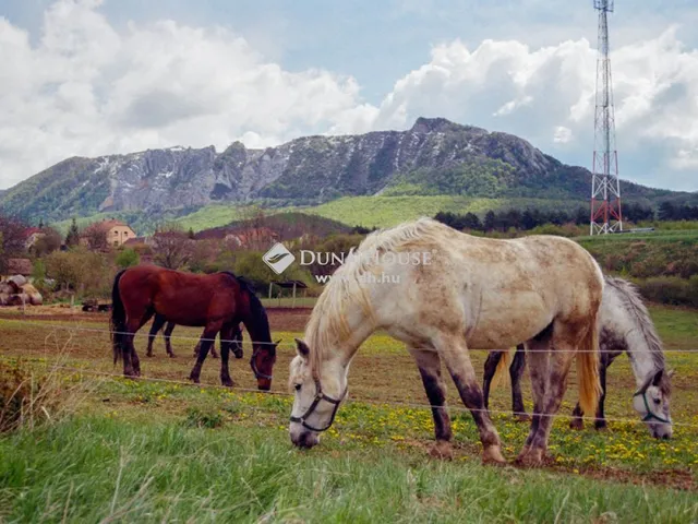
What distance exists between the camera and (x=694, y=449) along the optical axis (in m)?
6.53

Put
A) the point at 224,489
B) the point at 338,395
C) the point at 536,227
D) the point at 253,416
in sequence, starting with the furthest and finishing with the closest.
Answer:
the point at 536,227
the point at 253,416
the point at 338,395
the point at 224,489

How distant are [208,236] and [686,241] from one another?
2850 cm

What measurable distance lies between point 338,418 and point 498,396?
535 cm

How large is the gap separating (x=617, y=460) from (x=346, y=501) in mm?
4027

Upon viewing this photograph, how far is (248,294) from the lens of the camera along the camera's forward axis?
11766mm

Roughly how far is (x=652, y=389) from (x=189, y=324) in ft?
27.4

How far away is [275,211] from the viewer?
55.9 metres

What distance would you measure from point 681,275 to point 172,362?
85.4ft

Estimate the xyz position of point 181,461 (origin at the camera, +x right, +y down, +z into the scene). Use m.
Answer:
(-0.89, 1.06, 3.14)

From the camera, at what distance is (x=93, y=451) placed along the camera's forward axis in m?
3.08

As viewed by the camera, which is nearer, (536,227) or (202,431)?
(202,431)

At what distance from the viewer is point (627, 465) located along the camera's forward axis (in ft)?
17.9

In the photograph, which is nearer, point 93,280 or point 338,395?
point 338,395

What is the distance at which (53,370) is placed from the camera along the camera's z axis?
163 inches

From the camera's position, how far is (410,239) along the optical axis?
222 inches

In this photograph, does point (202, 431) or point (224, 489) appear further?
point (202, 431)

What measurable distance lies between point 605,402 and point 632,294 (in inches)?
139

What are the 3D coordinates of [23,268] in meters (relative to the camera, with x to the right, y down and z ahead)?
(-16.58, 0.31, 30.06)

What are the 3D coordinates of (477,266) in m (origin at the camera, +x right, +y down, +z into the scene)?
(1.20, 0.05, 5.52)

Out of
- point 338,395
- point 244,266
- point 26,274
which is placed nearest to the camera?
point 338,395

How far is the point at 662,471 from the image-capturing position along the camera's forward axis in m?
5.35

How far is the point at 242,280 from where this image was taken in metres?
11.8
